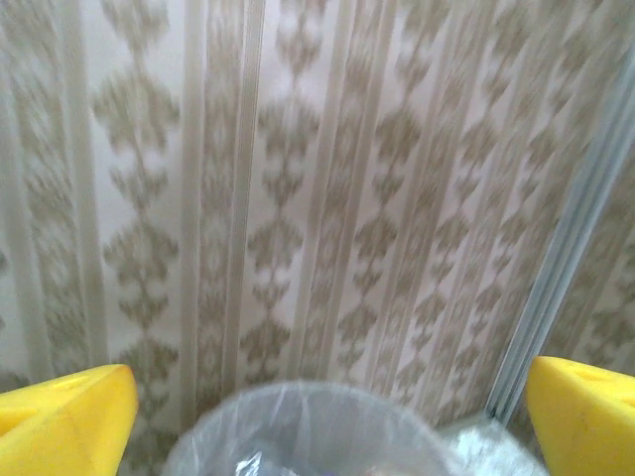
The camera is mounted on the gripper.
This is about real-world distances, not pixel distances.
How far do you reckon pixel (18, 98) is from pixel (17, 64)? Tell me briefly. Just about 24 millimeters.
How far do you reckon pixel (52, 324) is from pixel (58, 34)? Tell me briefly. Just about 257 millimeters.
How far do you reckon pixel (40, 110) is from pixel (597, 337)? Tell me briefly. Just about 861 millimeters.
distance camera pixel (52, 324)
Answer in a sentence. I'd say 368 millimeters.
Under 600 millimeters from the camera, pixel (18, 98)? yes
